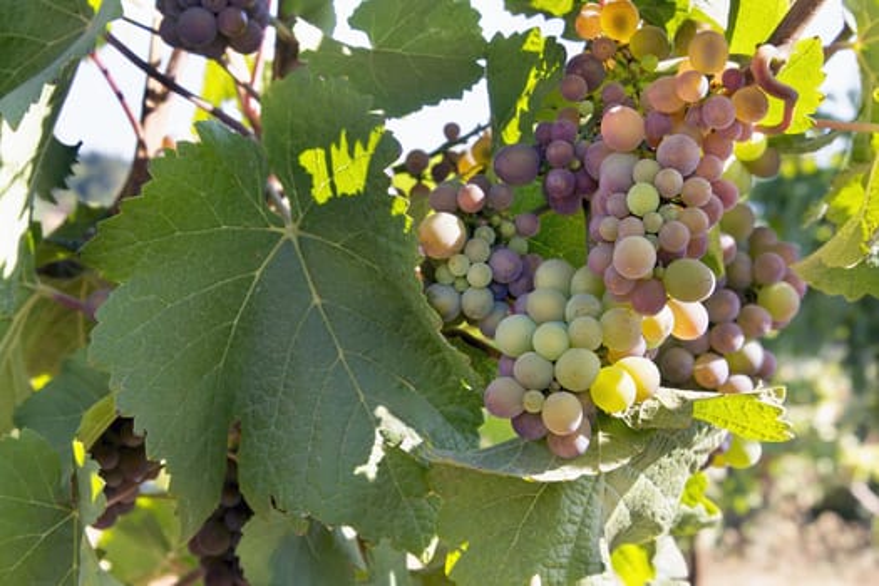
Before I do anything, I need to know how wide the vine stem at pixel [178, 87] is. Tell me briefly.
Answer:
For the vine stem at pixel [178, 87], the width is 0.003m.
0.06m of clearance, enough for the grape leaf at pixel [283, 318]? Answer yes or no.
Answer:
No.
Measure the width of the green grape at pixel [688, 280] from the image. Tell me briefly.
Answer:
The true width of the green grape at pixel [688, 280] is 0.014m.
